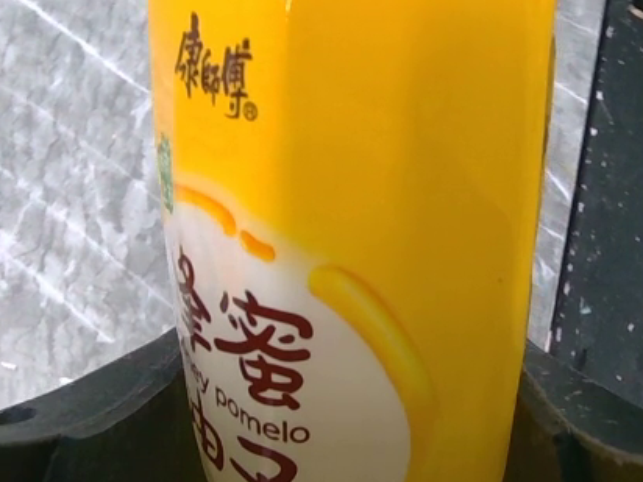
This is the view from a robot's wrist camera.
measured depth of the spot at pixel [434, 347]	7.0cm
depth reading for the spot at pixel [267, 400]	7.3cm
the spot at pixel [46, 30] or the spot at pixel [195, 103] farther away	the spot at pixel [46, 30]
estimated 3D distance, the spot at pixel [195, 103] to the spot at pixel [267, 400]	3.5cm
d(the spot at pixel [46, 30], the spot at pixel [277, 278])	32.0cm
